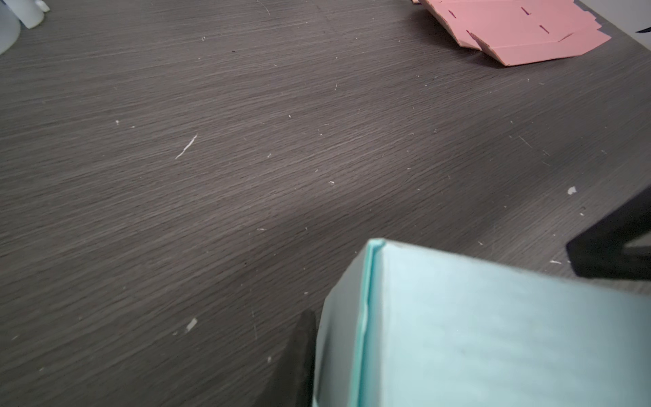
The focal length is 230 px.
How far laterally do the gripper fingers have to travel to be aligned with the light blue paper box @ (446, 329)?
Right: 0.025 meters
